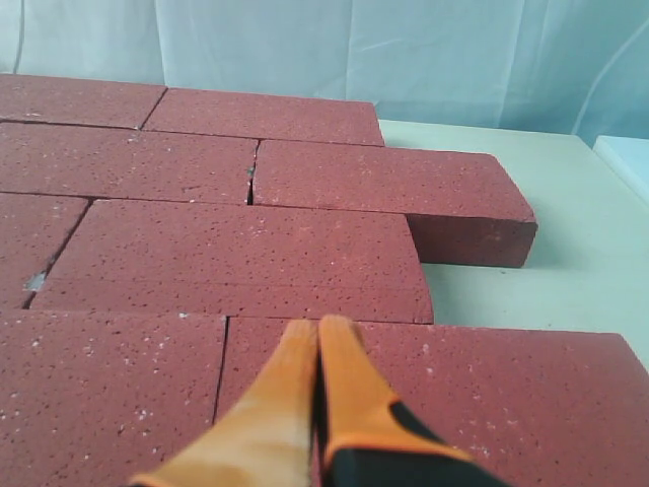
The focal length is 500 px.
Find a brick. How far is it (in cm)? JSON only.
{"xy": [470, 215], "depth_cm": 40.5}
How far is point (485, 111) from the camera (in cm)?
70.2
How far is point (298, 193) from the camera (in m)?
0.412
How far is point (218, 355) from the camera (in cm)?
26.7
